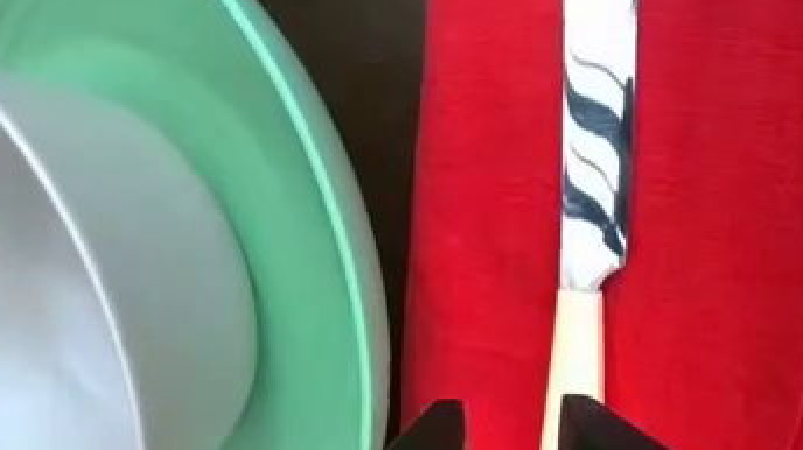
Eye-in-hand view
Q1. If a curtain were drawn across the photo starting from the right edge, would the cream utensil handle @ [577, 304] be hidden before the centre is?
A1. Yes.

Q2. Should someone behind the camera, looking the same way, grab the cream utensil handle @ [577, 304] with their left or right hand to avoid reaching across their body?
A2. Right.

